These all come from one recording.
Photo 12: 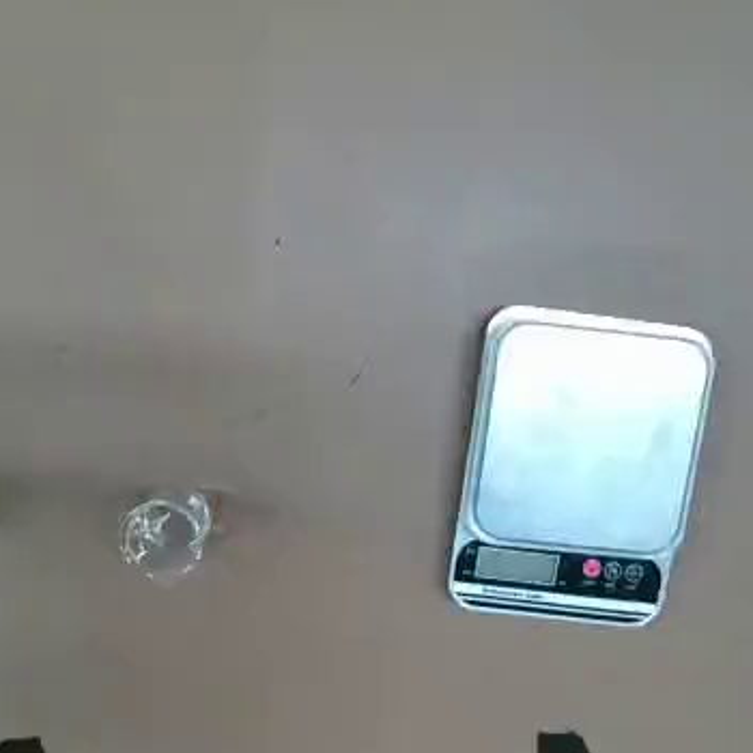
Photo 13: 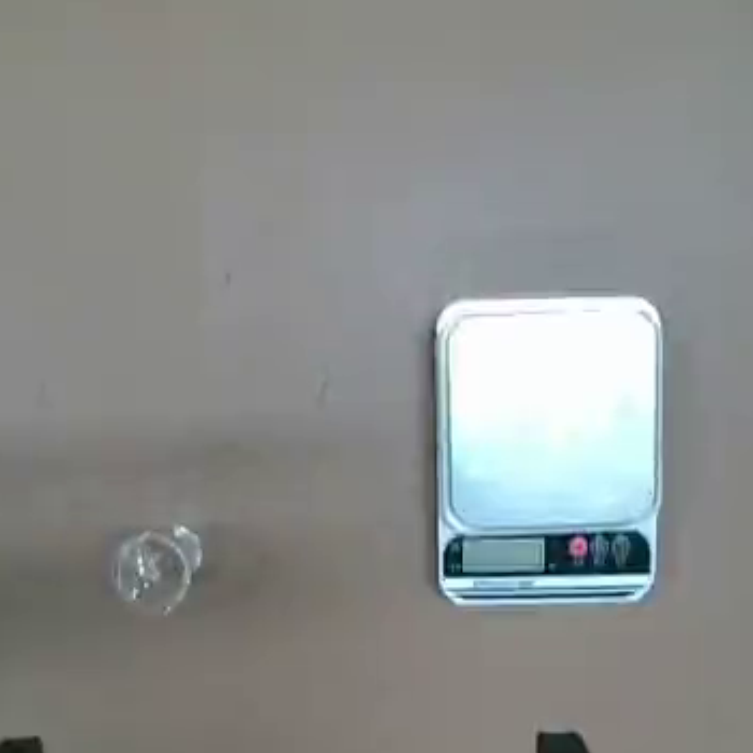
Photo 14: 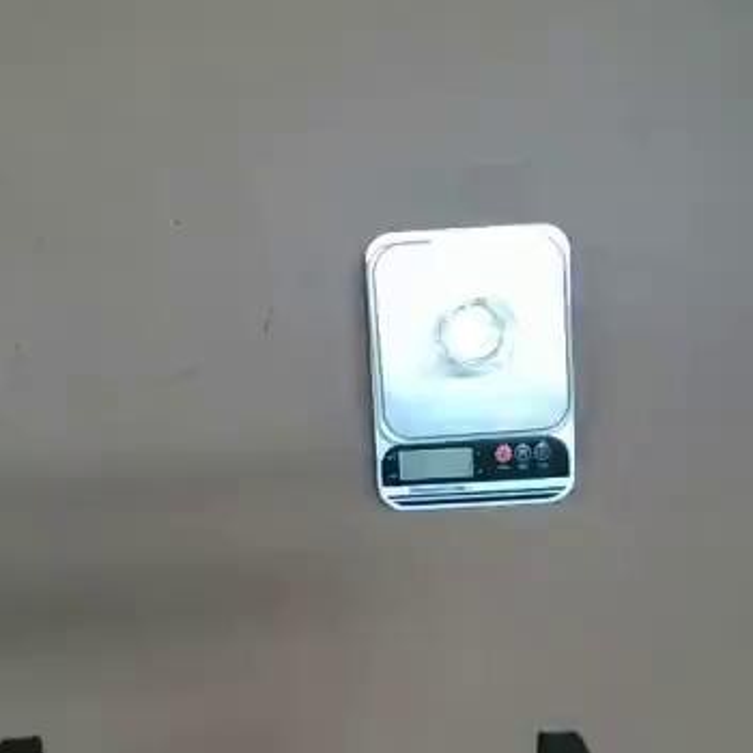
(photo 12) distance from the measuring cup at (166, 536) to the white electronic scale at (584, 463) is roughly 280 mm
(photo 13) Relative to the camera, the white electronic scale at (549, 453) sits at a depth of 540 mm.
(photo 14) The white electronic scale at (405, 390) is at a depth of 604 mm.
